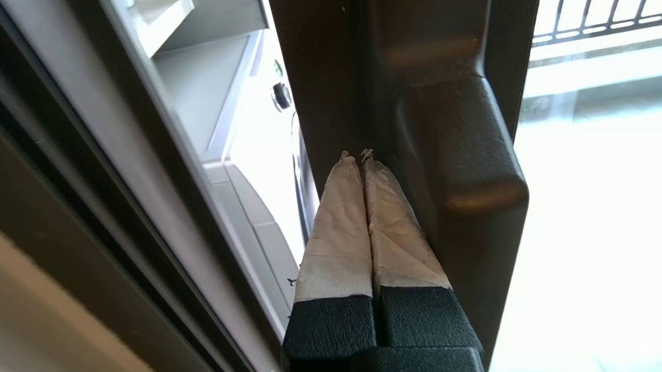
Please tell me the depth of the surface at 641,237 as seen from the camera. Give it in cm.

125.2 cm.

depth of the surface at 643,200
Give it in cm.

136.8 cm.

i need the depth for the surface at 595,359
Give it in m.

0.995 m.

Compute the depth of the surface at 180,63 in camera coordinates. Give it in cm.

91.2 cm.

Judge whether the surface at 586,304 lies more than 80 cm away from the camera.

Yes.

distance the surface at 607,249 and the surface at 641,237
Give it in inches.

5.2 in.

